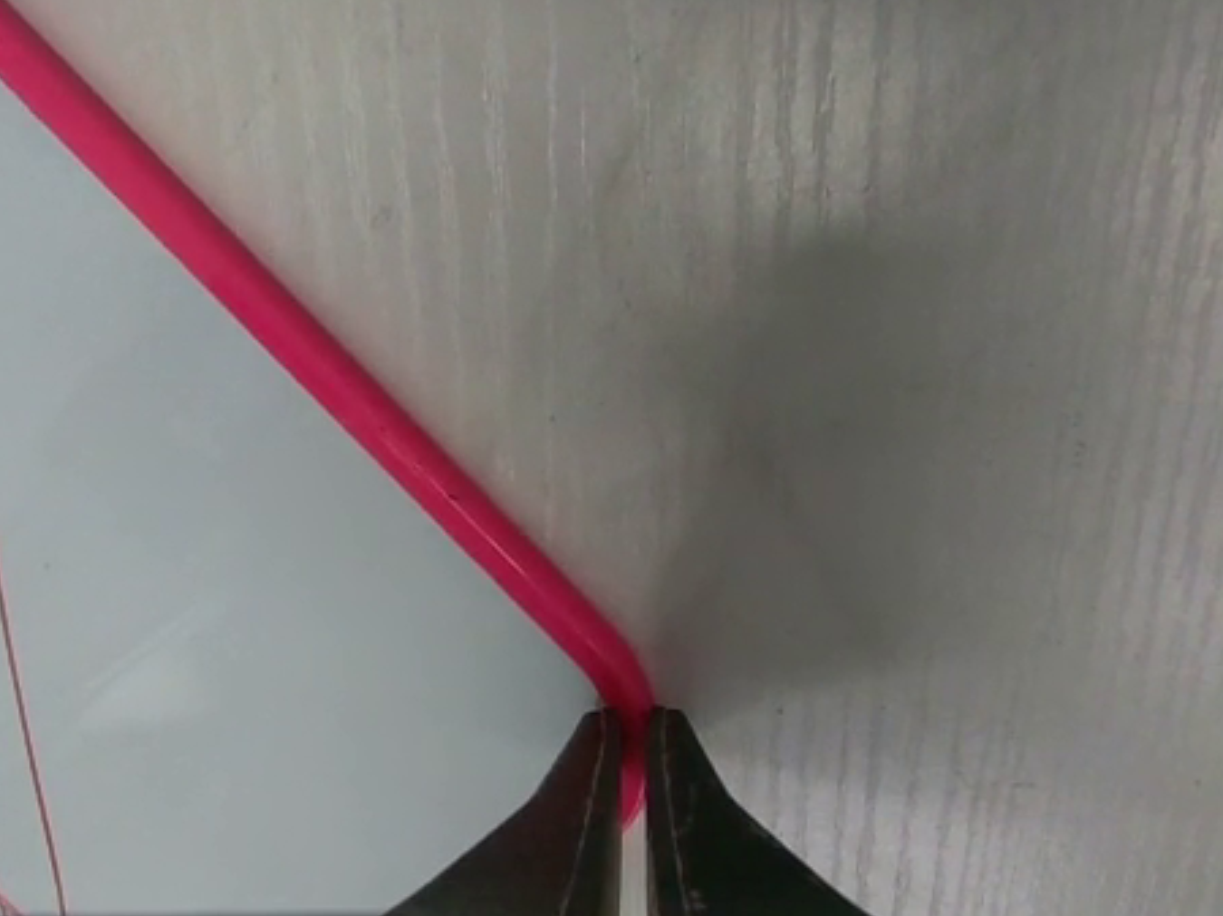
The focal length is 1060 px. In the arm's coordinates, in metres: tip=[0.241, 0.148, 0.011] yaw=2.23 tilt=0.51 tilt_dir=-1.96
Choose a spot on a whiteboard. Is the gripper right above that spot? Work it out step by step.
Whiteboard: at (115, 626)
Spot straight below the gripper: (639, 727)
Gap right in the image ≈ -0.088 m
Gap up in the image ≈ 0.005 m
Image right, in the arm's axes = (cos(yaw), sin(yaw)) = (cos(2.23), sin(2.23)) = (-0.612, 0.790)
Image up, in the arm's axes = (-sin(yaw), cos(yaw)) = (-0.790, -0.612)
Move = gap right × image right + gap up × image up = -0.088 × (-0.612, 0.790) + 0.005 × (-0.790, -0.612) = (0.050, -0.073) m
Target = tip + move = (0.241, 0.148) + (0.050, -0.073) = (0.291, 0.075) m
Length of the move = √(0.050² + (-0.073)²) = 0.088 m
Lined up (within 0.02 m)? 0.088 ≥ 0.02, so no
